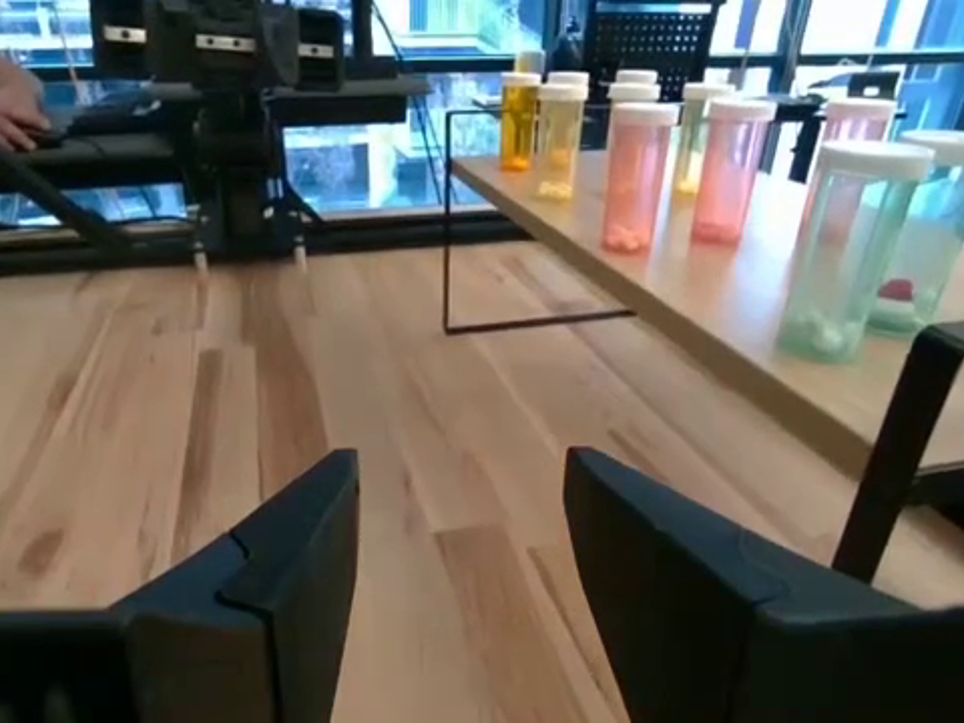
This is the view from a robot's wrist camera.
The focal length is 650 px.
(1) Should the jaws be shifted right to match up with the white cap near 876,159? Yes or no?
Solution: Yes
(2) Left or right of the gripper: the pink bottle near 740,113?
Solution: Easy: right.
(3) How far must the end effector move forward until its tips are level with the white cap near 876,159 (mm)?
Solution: Looks like 83 mm.
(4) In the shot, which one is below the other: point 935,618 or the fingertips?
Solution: Point 935,618 appears below the fingertips in the shot.
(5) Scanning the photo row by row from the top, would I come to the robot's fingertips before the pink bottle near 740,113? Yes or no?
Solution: No.
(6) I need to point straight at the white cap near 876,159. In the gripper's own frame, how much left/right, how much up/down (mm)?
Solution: Aligning the claw with the white cap near 876,159 in the gripper's frame takes 112 mm right and 46 mm up.
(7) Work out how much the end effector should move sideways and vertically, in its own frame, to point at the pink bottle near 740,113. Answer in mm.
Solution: Move the gripper 129 mm right and 58 mm up.
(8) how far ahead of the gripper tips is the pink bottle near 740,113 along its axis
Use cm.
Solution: Roughly 20.0 cm.
